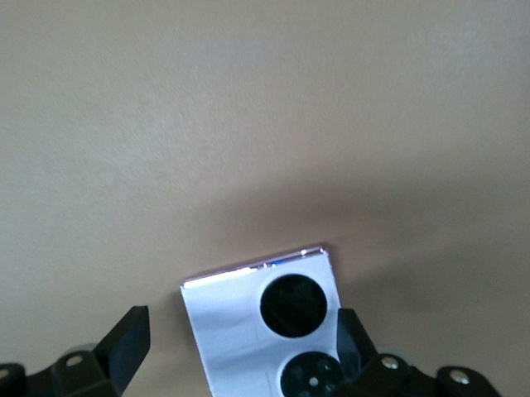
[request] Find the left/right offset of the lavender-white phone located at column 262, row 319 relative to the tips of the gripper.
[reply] 0.3 inches to the right
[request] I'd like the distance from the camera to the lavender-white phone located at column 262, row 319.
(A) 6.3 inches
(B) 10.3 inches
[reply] A
